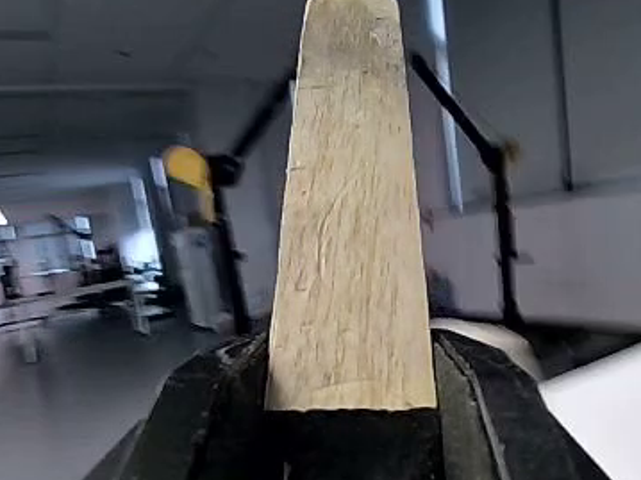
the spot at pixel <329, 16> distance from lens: 16 centimetres
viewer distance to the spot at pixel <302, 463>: 8 centimetres
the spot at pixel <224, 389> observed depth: 7 centimetres
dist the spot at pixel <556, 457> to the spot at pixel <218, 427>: 4 centimetres
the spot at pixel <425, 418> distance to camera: 8 centimetres
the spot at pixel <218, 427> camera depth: 7 centimetres
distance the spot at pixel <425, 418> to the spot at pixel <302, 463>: 2 centimetres
